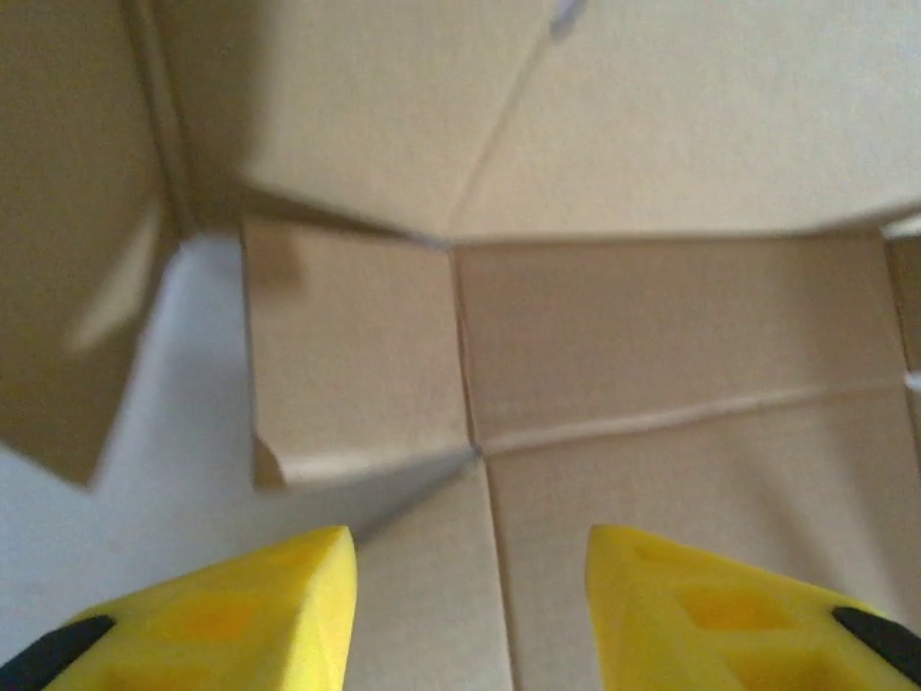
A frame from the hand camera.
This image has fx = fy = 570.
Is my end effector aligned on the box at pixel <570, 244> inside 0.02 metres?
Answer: no
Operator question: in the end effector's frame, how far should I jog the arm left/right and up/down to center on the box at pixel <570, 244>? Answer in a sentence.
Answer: The in-plane displacement from the gripper axis to the box at pixel <570, 244> amounts to 1.0 inches to the right and 1.3 inches up.
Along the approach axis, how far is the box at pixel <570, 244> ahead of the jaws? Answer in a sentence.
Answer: Moving straight along its axis, the tool tip reaches the level of the box at pixel <570, 244> after 2.7 inches.
